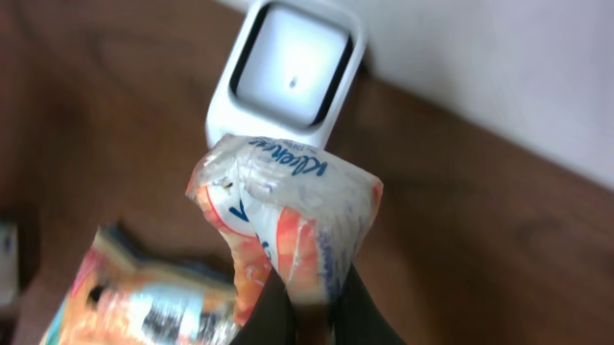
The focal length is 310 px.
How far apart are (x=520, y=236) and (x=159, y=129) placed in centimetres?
34.3

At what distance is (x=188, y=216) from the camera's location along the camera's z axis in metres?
0.255

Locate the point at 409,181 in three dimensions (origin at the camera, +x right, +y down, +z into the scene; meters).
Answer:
(0.098, 0.010, 0.289)

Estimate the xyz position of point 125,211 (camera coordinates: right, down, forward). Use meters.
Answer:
(-0.144, 0.033, 0.249)

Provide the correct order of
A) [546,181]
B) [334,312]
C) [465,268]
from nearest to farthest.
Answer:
[334,312] → [465,268] → [546,181]

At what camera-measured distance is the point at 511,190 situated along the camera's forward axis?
0.301 metres

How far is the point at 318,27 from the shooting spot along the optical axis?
218 mm

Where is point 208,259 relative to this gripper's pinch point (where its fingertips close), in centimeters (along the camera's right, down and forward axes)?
(-7.6, 3.5, 15.3)

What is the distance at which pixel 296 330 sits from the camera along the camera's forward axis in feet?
0.247

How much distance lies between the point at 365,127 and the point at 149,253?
21.6cm

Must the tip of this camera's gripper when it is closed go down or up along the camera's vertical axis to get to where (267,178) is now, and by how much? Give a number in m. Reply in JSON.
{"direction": "up", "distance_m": 0.033}

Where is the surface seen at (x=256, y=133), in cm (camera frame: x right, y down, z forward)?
(-3.3, -2.6, 21.8)

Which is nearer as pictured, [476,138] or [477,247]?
[477,247]

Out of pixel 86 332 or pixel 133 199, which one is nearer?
pixel 86 332

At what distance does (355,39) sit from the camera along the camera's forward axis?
0.719 feet

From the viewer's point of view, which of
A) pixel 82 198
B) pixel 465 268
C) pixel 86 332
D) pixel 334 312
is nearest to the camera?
pixel 334 312

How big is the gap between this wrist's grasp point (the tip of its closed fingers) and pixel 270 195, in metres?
0.034

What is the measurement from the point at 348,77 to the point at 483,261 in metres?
0.204

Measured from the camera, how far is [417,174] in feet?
0.957

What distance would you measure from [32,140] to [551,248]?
1.539 ft

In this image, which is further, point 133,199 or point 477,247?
point 477,247

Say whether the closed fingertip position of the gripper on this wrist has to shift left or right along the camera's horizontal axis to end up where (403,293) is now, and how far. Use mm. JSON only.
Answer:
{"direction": "right", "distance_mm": 84}

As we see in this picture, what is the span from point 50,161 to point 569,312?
0.464 m

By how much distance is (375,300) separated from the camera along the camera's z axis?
0.256m

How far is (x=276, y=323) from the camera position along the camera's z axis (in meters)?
0.060

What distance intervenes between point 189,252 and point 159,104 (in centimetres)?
13.4

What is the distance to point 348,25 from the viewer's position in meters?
0.219
